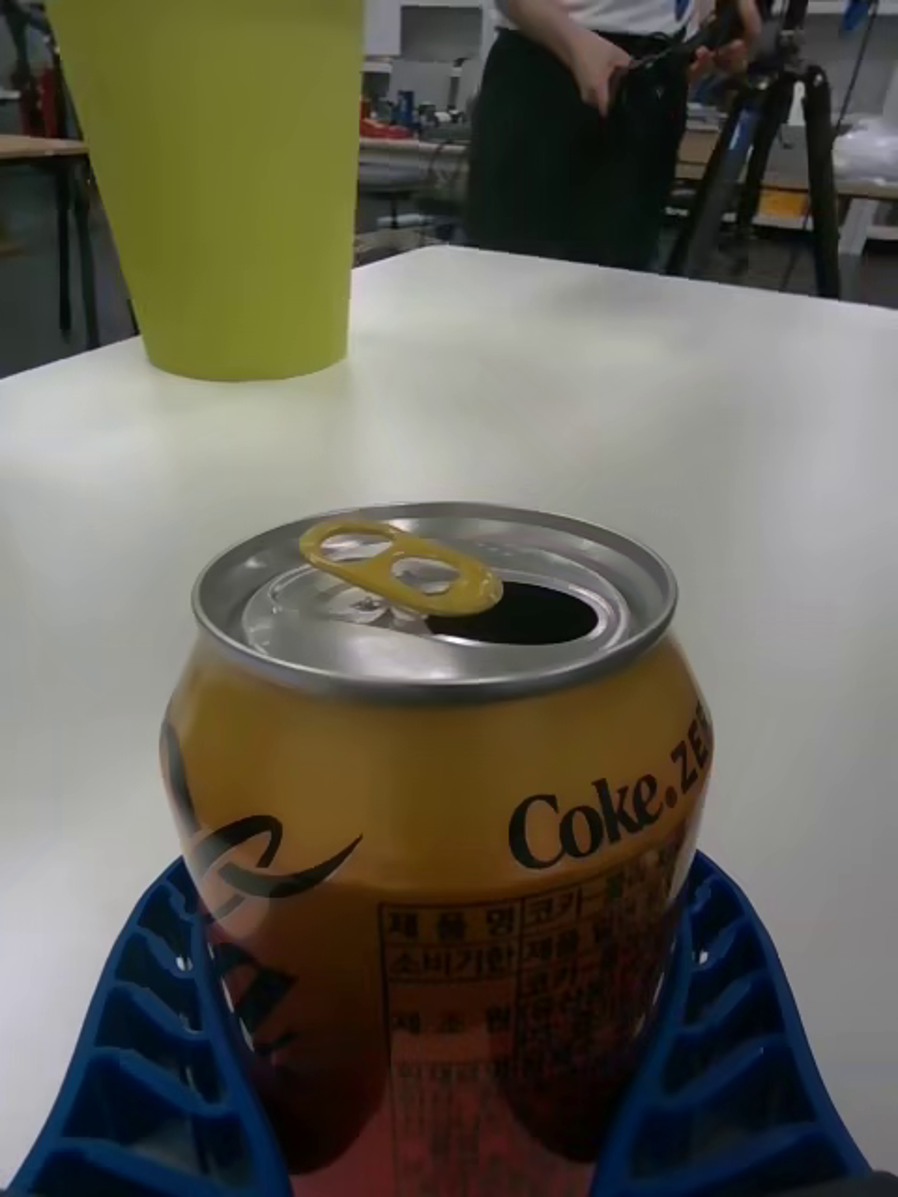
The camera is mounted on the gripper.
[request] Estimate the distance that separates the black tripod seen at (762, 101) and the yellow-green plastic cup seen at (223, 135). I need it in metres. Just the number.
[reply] 1.222
